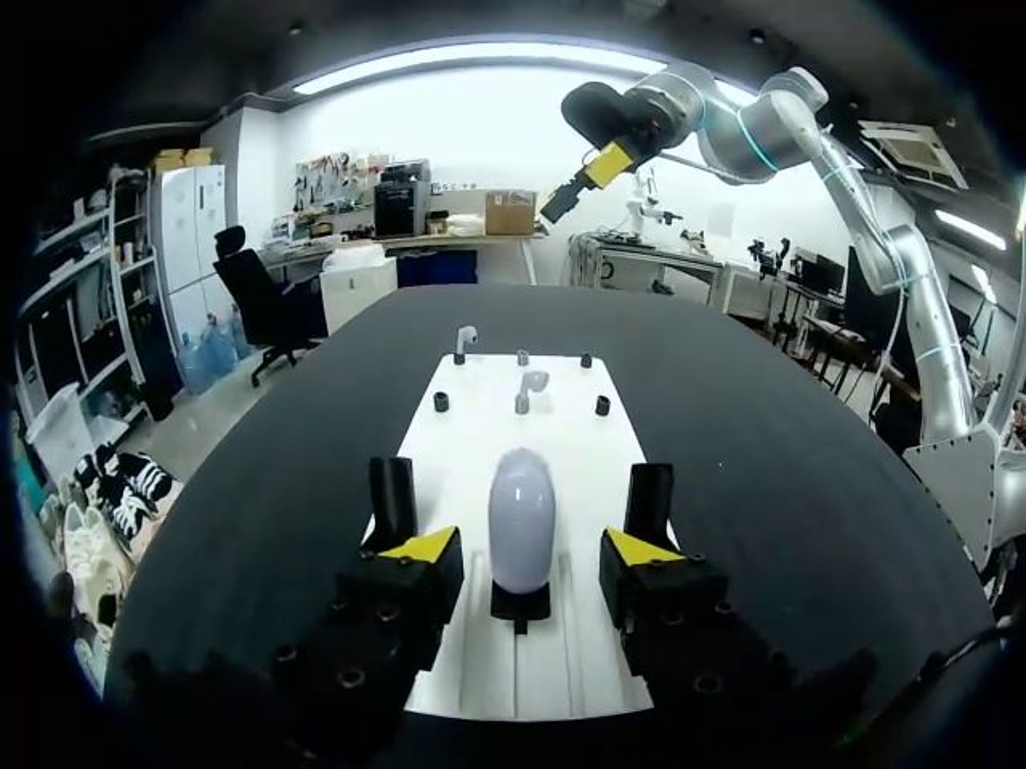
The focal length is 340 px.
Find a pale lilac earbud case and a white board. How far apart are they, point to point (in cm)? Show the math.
Pale lilac earbud case: at (521, 516), depth ≈ 10.5 cm
White board: at (565, 430), depth ≈ 23.4 cm
Difference in the image plane ≈ 3.0 cm
Depth difference = 23.4 - 10.5 = 12.9 cm
Straight-line distance = √(difference in the image plane² + depth difference²) = √(3.0² + 12.9²) = 13.2 cm
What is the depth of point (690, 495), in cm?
19.2
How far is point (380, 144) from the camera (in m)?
2.190
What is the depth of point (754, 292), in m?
2.934
